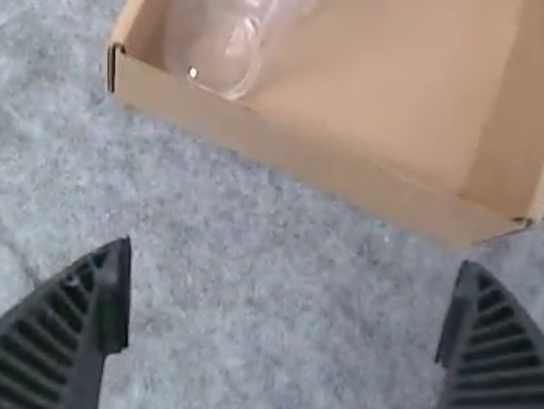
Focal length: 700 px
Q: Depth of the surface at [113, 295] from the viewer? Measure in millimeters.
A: about 121 mm
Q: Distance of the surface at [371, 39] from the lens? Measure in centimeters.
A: about 30.2 cm
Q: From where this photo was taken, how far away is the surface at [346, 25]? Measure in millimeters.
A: about 300 mm
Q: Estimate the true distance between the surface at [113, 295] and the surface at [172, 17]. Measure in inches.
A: about 5.7 in
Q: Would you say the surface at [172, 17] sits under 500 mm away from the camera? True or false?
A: true
